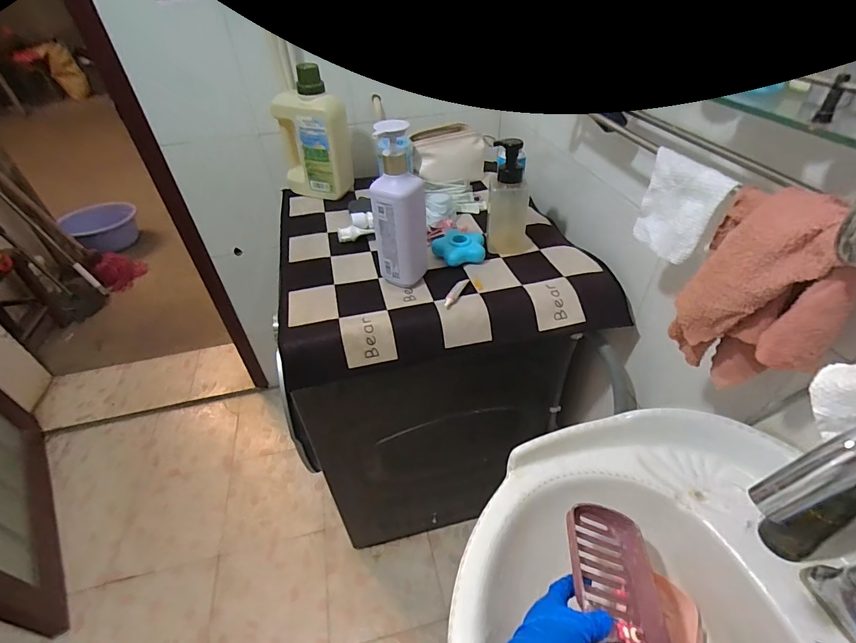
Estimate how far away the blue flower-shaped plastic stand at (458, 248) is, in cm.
79.2
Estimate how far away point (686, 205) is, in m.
0.48
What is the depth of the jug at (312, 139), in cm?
92.6
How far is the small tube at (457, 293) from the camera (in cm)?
70.0
